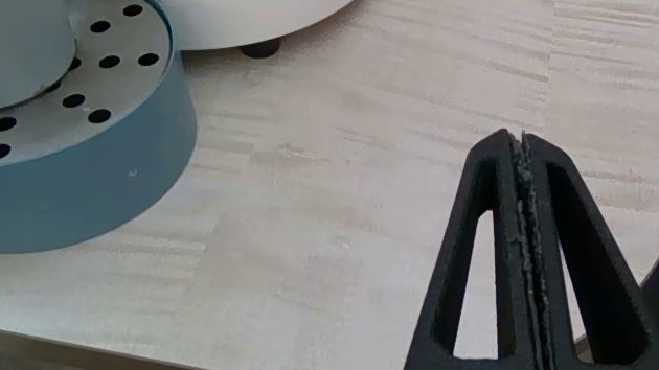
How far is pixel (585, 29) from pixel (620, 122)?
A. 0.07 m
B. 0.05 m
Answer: A
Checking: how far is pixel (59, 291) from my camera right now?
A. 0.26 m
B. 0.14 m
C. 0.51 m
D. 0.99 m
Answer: A
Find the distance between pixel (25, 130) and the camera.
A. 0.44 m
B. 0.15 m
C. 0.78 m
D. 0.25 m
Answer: D
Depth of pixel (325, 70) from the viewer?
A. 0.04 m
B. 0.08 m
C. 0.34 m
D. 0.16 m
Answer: C
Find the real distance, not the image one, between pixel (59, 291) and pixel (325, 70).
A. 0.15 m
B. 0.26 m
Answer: A
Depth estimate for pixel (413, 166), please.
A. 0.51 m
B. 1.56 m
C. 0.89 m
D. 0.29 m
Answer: D
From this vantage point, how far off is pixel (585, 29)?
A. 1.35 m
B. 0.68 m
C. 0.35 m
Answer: C
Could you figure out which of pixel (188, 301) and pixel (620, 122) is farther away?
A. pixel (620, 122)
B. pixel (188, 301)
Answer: A
